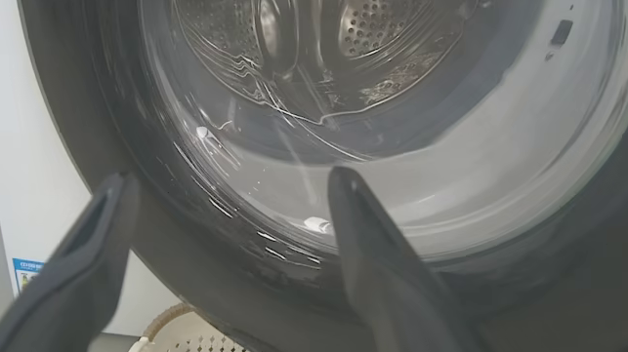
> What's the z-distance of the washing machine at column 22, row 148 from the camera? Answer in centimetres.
41.0 centimetres.
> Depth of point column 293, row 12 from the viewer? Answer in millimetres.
414 millimetres.
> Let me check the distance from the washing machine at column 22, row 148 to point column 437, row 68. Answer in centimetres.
38.2 centimetres.
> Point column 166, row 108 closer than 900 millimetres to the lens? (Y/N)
Y.
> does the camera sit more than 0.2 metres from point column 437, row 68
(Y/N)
Y.
